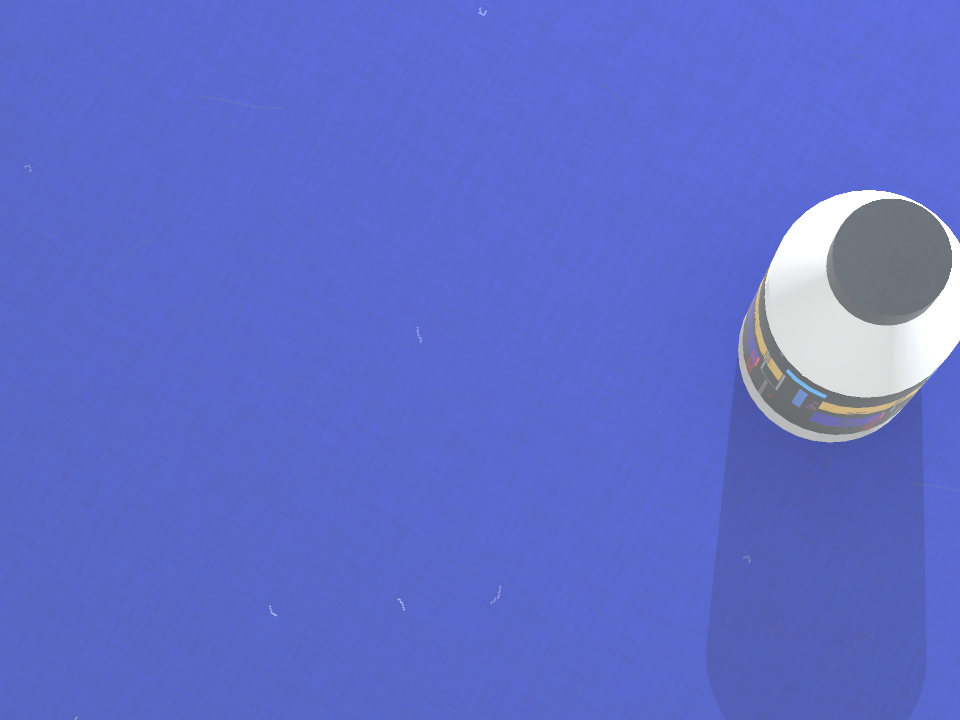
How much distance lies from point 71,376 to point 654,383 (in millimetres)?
169

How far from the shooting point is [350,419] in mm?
906

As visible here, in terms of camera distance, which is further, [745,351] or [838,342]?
[745,351]

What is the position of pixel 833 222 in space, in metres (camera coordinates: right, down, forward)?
(0.091, -0.035, 0.805)

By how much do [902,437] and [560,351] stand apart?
0.102 m

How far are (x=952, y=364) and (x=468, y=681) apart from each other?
0.168 meters

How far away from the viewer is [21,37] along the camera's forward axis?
3.035 ft

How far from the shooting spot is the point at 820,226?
0.809 meters

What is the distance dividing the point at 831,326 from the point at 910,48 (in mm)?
156

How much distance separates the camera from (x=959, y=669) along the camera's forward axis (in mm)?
894

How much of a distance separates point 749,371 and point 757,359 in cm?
2.2

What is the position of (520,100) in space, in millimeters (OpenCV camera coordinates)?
(12, -77, 923)

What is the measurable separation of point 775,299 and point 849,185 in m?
0.113

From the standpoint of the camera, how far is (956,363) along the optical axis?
0.910m

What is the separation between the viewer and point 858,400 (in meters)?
0.832

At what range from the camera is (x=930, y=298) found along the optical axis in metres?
0.777

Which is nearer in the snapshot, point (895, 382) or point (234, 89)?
point (895, 382)

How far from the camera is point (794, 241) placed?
815 mm

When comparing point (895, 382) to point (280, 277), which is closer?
point (895, 382)

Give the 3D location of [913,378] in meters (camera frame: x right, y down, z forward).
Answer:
(0.113, 0.005, 0.814)

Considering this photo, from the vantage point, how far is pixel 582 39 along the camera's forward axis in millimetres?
926
